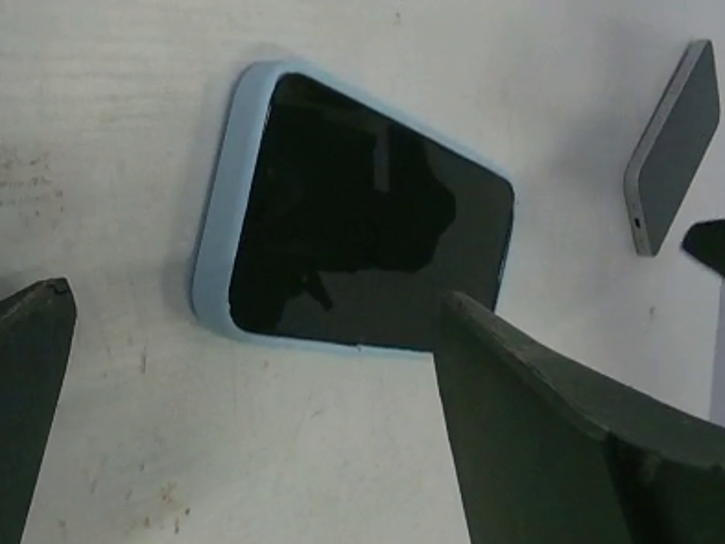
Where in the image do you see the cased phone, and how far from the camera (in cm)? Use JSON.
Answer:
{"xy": [360, 214], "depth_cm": 21.9}

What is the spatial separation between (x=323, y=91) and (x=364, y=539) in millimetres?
162

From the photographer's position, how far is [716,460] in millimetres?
74

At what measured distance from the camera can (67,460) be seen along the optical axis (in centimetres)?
16.4

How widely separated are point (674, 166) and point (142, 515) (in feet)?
1.309

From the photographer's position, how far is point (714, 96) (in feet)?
1.702

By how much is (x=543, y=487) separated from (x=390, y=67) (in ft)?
0.564

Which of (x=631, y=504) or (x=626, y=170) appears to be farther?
(x=626, y=170)

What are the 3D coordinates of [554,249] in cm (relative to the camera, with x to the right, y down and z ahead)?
(9.2, -1.1, 36.4)

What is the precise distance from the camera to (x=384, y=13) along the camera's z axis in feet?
0.761

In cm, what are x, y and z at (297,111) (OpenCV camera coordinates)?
(-1.7, -4.3, 19.2)

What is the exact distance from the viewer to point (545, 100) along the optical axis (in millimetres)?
334

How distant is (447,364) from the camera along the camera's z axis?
5.63 inches

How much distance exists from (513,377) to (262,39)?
0.413ft

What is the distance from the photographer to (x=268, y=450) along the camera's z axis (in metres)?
0.219

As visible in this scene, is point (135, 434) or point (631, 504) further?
point (135, 434)

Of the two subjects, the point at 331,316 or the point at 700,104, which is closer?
the point at 331,316

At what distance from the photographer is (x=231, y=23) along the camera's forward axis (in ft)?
0.595
